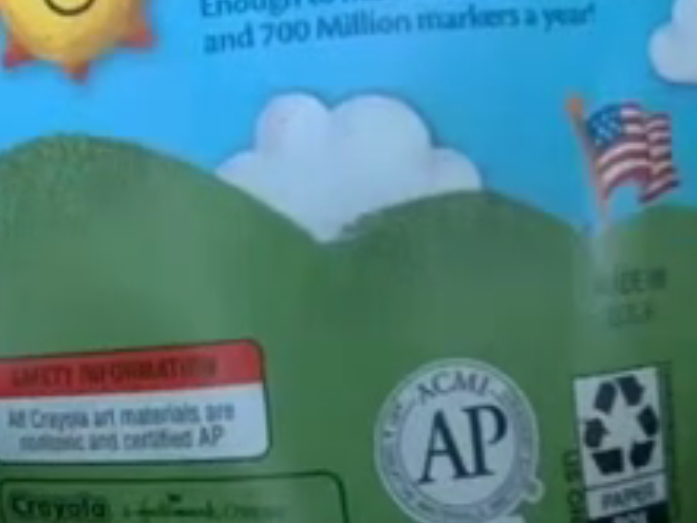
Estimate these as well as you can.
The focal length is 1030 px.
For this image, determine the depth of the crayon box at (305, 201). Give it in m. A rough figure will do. 0.07m.
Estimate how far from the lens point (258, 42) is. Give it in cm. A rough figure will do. 7cm.
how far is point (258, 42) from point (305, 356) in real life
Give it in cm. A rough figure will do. 2cm.
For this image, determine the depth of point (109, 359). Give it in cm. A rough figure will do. 8cm.
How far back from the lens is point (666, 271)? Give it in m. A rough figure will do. 0.08m.
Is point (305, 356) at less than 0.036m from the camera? No.
